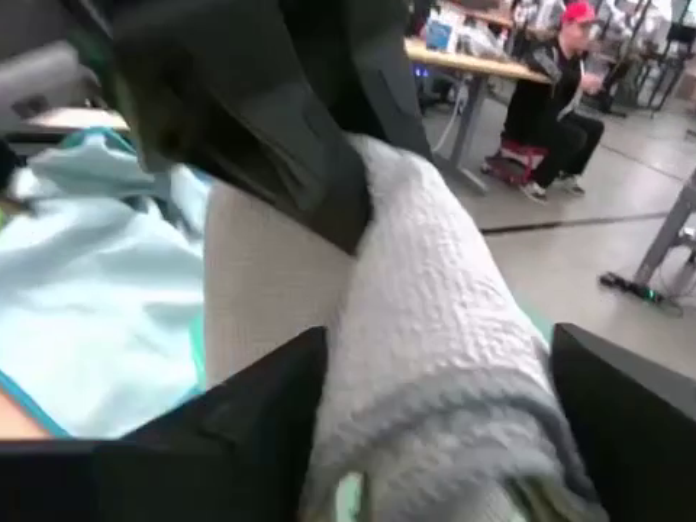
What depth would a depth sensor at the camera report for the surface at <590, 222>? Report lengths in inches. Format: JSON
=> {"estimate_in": 110.2}
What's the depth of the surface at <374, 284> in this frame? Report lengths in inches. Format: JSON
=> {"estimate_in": 3.6}
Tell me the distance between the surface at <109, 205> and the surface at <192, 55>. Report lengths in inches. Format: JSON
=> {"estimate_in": 12.4}
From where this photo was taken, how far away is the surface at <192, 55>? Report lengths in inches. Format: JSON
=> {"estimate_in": 3.5}
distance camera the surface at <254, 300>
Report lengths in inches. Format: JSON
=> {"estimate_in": 4.9}
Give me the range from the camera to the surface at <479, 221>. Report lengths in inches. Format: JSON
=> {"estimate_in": 99.9}
